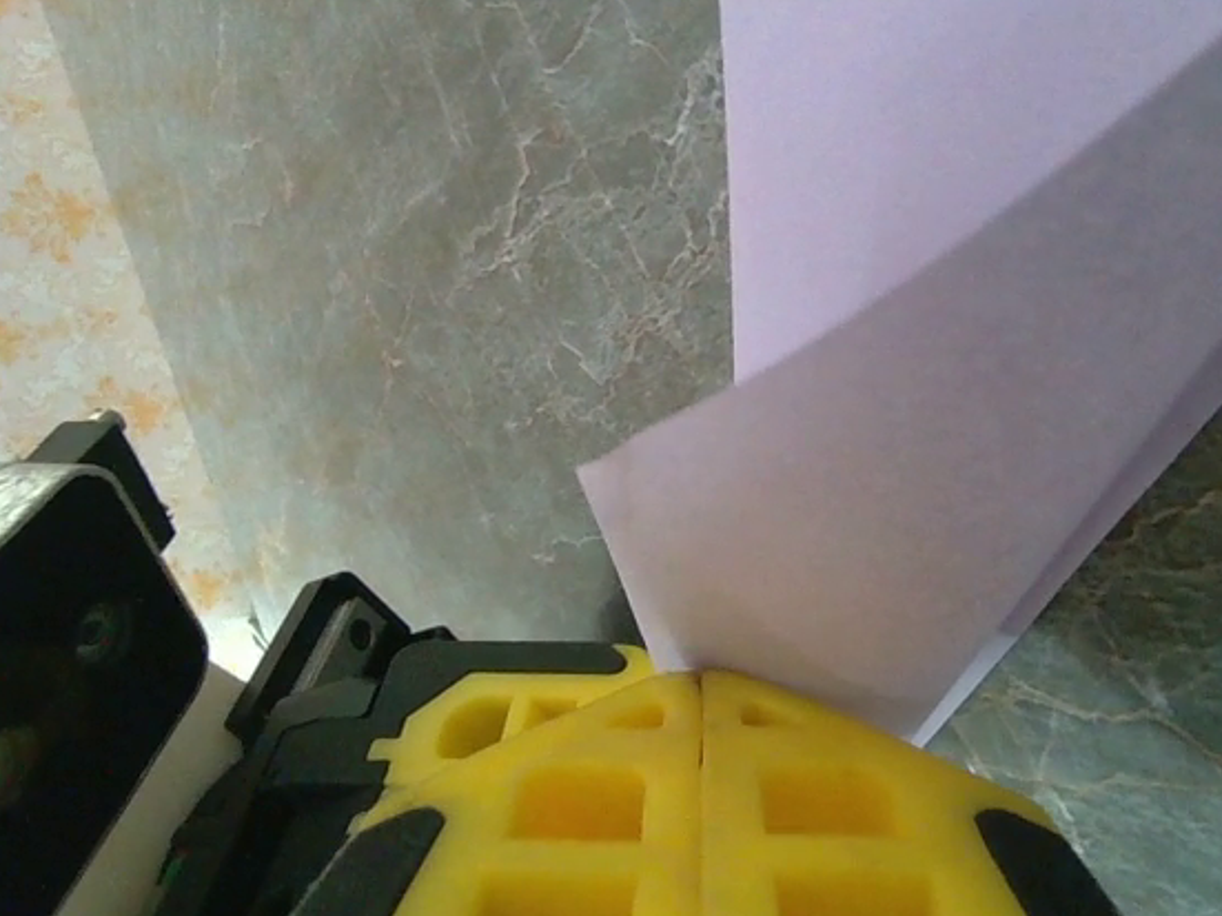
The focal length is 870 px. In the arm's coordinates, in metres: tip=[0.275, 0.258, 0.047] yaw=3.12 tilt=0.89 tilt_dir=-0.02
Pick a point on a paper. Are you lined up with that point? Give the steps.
Paper: at (1070, 120)
Going straight down, the gripper lands at: (889, 602)
Error right in the picture ≈ 0.015 m
Error up in the picture ≈ 0.060 m
Picture right, in the arm's axes = (cos(yaw), sin(yaw)) = (cos(3.12), sin(3.12)) = (-1.000, 0.022)
Picture up, in the arm's axes = (-sin(yaw), cos(yaw)) = (-0.022, -1.000)
Move = error right × picture right + error up × picture up = 0.015 × (-1.000, 0.022) + 0.060 × (-0.022, -1.000) = (-0.016, -0.060) m
Goal = tip + move = (0.275, 0.258) + (-0.016, -0.060) = (0.259, 0.198) m
Distance to move = √((-0.016)² + (-0.060)²) = 0.062 m
Lined up (within 0.02 m)? 0.062 ≥ 0.02, so no
